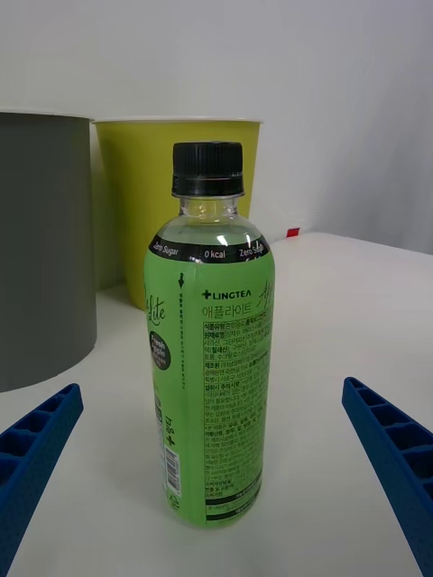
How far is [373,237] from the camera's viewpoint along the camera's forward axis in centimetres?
100.2

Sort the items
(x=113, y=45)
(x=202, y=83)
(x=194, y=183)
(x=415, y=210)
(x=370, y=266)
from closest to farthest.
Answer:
(x=194, y=183), (x=113, y=45), (x=202, y=83), (x=370, y=266), (x=415, y=210)

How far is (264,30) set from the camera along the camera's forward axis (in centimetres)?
59.3

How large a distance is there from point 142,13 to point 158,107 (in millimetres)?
114

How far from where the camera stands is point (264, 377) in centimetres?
18.0

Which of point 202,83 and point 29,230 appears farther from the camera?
point 202,83

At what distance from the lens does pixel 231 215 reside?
0.155 m

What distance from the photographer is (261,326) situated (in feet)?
0.529

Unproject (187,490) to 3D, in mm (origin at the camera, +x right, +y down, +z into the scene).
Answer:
(-15, 110, 193)

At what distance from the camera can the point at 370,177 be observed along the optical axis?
906 mm

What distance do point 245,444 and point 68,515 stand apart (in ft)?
0.400

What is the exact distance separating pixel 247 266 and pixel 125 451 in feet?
0.608

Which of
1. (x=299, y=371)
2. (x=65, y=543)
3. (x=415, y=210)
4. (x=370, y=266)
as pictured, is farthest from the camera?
(x=415, y=210)

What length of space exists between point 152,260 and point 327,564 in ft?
0.602

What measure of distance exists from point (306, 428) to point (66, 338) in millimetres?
230

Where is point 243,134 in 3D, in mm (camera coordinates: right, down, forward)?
(31, -171, 388)

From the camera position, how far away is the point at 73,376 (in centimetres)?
34.0

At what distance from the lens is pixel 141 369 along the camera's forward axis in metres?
0.350

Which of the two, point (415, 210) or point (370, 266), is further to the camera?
point (415, 210)

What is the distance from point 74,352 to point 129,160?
0.689 ft

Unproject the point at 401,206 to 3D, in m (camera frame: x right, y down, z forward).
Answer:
(0.545, -0.247, 1.029)

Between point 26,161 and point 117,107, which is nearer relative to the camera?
point 26,161

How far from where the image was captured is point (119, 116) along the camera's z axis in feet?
1.577
